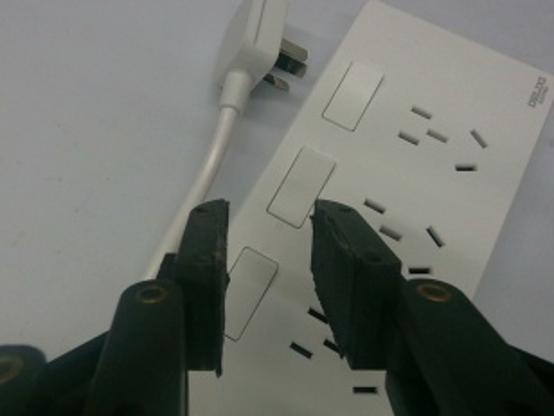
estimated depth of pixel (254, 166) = 6.8 inches
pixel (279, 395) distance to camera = 4.9 inches
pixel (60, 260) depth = 6.1 inches
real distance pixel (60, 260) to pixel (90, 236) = 0.6 inches
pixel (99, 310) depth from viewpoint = 5.9 inches
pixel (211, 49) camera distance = 7.5 inches
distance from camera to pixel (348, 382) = 5.1 inches
